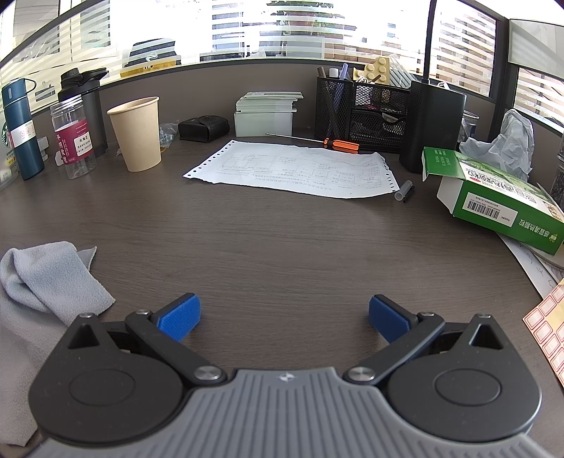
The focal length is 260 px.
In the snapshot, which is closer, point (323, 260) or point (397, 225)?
point (323, 260)

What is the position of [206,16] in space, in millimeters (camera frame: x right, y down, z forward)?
(-154, -422, 359)

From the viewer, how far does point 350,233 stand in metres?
0.21

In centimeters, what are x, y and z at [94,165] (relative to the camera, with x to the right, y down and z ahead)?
(-32.2, -11.4, 34.4)

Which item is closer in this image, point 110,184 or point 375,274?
point 375,274

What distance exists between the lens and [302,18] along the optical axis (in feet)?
1.17

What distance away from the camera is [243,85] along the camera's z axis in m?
0.41

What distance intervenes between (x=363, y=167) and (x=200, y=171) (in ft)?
0.67

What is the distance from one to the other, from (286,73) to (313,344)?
427mm

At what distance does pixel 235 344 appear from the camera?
0.14m

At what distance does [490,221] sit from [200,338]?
267 mm

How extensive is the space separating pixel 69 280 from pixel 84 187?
21.6 centimetres

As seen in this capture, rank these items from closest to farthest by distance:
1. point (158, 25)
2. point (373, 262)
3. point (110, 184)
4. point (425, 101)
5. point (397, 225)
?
point (373, 262) < point (397, 225) < point (425, 101) < point (110, 184) < point (158, 25)

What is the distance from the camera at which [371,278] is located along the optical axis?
17.3cm

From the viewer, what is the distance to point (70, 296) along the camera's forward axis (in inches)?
5.80

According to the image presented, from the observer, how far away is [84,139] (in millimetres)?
303

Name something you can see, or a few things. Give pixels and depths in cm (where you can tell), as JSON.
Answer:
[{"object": "orange screwdriver", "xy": [338, 143], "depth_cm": 35.8}, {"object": "printed sheet", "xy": [293, 169], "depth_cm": 30.4}, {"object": "green box", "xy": [493, 197], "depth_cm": 18.8}, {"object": "mesh organiser", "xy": [362, 105]}]

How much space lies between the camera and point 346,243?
0.664 feet
